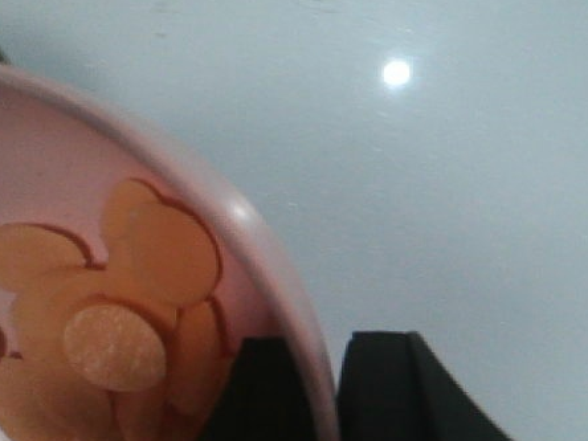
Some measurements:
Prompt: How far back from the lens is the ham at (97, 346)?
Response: 14.2 cm

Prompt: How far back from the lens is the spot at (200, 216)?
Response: 13.2 cm

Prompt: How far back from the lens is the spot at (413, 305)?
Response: 28.0 cm

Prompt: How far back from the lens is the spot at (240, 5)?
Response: 36.3 cm

